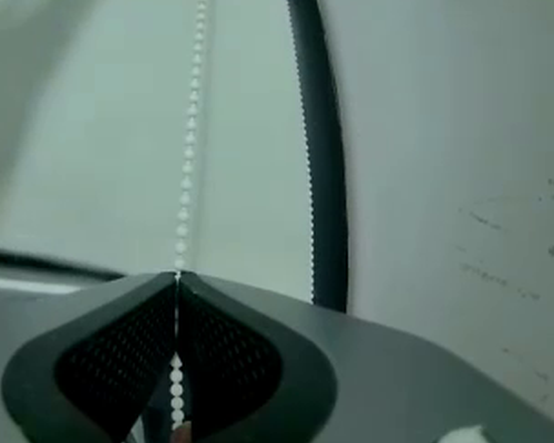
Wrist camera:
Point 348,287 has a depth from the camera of 25 cm.
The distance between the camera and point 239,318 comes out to 9 cm.
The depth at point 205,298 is 10 cm.
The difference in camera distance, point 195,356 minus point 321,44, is -14 cm.
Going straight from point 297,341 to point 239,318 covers 2 cm.
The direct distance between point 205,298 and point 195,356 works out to 3 cm.
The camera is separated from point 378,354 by 7 cm.
